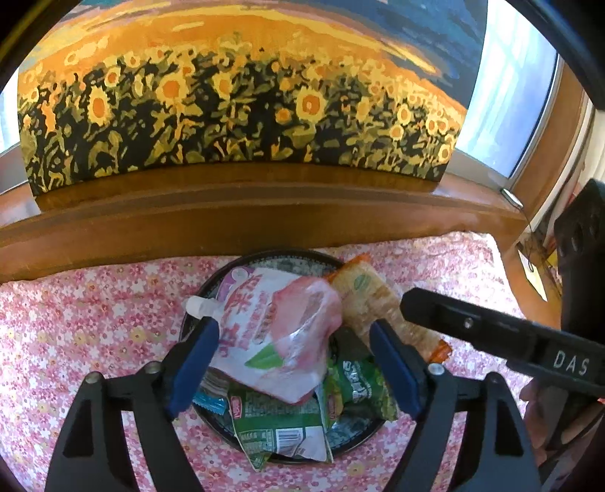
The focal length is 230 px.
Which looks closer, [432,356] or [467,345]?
[432,356]

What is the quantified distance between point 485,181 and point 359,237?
0.454m

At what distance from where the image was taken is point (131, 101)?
0.361ft

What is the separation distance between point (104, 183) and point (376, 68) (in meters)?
0.253

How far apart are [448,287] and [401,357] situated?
0.762ft

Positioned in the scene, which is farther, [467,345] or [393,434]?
[467,345]

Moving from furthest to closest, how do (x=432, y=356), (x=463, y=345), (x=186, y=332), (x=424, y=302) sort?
(x=463, y=345) → (x=186, y=332) → (x=432, y=356) → (x=424, y=302)

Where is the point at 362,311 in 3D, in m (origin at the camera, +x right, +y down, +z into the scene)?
(0.047, 0.036, 0.147)

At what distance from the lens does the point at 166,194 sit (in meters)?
0.145

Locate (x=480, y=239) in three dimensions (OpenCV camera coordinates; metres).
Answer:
(0.314, -0.031, 0.294)

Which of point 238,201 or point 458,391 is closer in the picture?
point 458,391

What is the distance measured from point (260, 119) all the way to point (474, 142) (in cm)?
71.1

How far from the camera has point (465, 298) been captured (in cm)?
24.7

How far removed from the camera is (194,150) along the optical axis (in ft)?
0.522

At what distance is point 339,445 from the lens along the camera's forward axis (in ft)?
0.390

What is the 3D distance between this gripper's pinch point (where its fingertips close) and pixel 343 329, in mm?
53

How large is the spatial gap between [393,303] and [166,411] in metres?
0.141

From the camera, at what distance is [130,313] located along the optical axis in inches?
5.69

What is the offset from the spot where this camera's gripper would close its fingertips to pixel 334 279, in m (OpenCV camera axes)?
(0.029, -0.020, 0.031)

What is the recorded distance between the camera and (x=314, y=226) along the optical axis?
0.202m

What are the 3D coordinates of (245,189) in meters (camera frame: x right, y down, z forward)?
(-0.036, -0.052, 0.165)

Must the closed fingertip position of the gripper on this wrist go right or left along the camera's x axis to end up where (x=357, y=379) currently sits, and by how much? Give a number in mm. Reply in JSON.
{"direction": "right", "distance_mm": 42}

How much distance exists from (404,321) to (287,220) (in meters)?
0.119

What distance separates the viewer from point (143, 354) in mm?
134

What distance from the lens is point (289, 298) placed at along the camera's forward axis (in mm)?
127

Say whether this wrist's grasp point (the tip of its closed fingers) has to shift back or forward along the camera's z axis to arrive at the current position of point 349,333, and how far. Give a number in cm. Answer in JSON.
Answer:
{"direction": "forward", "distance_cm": 3.0}

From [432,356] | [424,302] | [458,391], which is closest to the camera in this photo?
[458,391]
